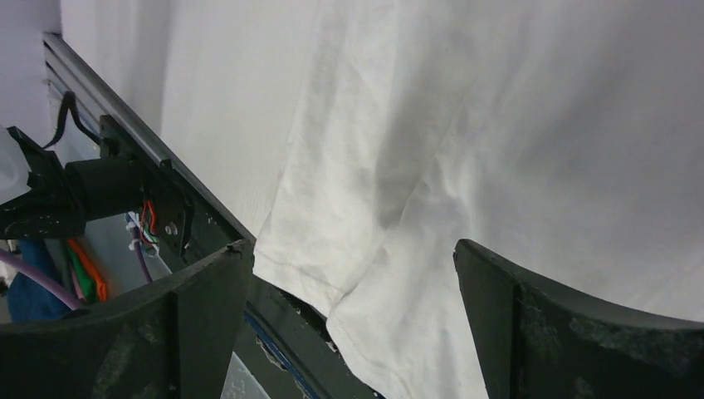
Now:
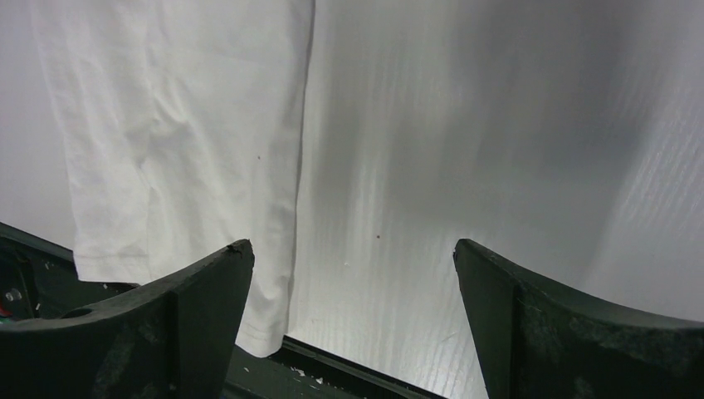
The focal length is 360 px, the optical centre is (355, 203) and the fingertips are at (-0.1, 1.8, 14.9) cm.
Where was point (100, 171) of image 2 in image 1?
[316, 186]
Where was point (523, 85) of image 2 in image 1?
out of view
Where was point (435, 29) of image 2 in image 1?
out of view
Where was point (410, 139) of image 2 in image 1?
out of view
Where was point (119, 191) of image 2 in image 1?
[327, 213]
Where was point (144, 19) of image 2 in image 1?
[466, 66]
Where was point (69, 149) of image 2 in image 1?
[296, 154]
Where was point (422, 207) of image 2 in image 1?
out of view
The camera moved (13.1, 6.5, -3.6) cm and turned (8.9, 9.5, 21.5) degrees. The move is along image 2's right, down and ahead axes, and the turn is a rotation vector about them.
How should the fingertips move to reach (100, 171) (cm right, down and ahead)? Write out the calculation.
Same point in image 1: (316, 186)
Lens distortion: small
With the camera's turn undone = (316, 186) rotated by (-8.9, -9.5, -21.5) degrees = (262, 269)
Shift in x = 262 − 100 = 162 px
Pixels from centre = 262 − 355 = -93 px
Depth = (focal length × move right − pixels from centre × move ahead) ÷ shift = (360 × 13.1 − (-93) × (-3.6)) ÷ 162 = (4716 − 334.8) ÷ 162 = 4381.2 ÷ 162 = 27.0 cm
Right of the camera ≈ -19.4 cm
Down from the camera ≈ -2.4 cm
From the fingertips = (right, down, depth) − fingertips = (-19.4, -2.4, 27.0) − (-0.1, 1.8, 14.9) = (-19.3, -4.2, 12.1) cm
Between the fingers? no
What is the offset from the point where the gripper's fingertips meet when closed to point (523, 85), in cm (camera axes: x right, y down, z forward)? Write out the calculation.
Same point in image 1: out of view, so can't triangulate
Estimated depth ≈ 15.1 cm
Right of the camera = (x − centre x) × depth ÷ focal length = (523 − 355) × 15.1 ÷ 360 = 7.0 cm
Down from the camera = (y − centre y) × depth ÷ focal length = (85 − 203) × 15.1 ÷ 360 = -4.9 cm
From the fingertips = (right, down, depth) − fingertips = (7.0, -4.9, 15.1) − (-0.1, 1.8, 14.9) = (7.1, -6.7, 0.2) cm
Between the fingers? no
